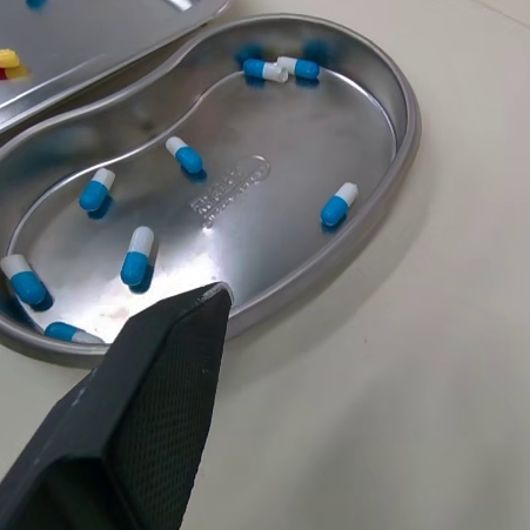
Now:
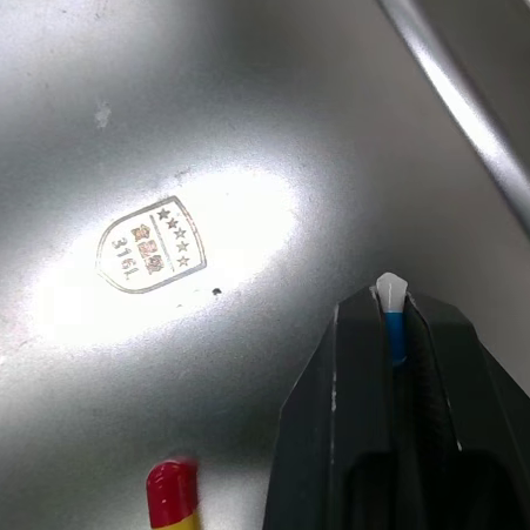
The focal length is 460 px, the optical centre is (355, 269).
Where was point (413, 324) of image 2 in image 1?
out of view
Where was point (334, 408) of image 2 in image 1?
on the gripper
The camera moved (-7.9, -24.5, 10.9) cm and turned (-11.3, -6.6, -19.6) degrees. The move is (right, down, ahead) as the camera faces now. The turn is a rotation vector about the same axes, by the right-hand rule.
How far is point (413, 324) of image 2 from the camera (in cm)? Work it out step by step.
Match in image 1: out of view, so can't triangulate
Depth by eye: about 8.4 cm
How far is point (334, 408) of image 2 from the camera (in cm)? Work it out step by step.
Match in image 1: it moves with the camera, so can't triangulate
Depth by eye: about 6.3 cm
